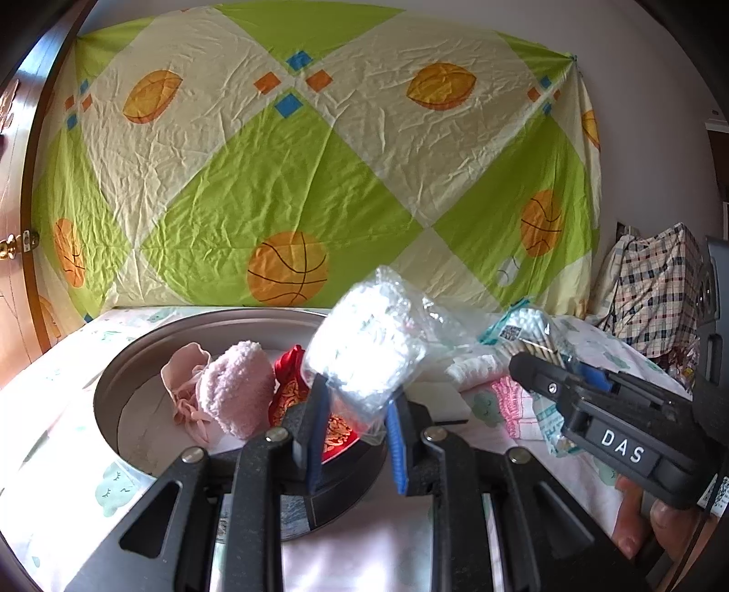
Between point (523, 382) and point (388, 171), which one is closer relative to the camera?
point (523, 382)

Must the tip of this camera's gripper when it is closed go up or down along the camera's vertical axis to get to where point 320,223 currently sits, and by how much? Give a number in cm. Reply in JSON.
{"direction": "up", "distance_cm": 18.2}

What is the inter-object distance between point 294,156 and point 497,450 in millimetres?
488

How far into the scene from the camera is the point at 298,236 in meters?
0.455

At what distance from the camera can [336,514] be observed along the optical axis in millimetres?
148

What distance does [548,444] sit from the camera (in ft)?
0.410

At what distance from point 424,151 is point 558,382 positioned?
447 millimetres

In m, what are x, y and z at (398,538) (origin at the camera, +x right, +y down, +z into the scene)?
(0.027, 0.147, 0.134)

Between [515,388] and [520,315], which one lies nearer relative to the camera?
[520,315]

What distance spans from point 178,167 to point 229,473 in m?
0.515

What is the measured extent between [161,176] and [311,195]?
0.290 metres

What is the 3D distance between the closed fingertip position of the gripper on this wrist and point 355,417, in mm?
22

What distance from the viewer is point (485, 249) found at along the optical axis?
530 mm

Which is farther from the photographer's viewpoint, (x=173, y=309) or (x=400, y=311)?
(x=173, y=309)

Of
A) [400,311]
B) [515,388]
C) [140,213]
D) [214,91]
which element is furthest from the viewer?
[140,213]

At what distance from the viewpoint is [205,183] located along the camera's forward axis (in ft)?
1.288

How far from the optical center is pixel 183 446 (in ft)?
0.601

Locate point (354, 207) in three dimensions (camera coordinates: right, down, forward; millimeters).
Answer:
(-4, -175, 448)

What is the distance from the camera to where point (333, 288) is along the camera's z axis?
51.7cm

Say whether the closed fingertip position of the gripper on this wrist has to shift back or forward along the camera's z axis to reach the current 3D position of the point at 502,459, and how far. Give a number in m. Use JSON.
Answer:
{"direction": "back", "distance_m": 0.066}

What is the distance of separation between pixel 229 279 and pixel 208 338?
0.184 metres

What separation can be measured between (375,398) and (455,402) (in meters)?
0.164

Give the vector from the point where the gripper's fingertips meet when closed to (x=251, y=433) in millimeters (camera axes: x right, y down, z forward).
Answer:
(-88, 68, 75)

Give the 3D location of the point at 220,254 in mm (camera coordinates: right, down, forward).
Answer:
(-241, -101, 446)

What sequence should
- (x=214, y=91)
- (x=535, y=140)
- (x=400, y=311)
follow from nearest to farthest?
(x=400, y=311), (x=214, y=91), (x=535, y=140)

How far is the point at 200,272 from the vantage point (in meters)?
0.455

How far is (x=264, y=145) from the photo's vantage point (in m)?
0.387
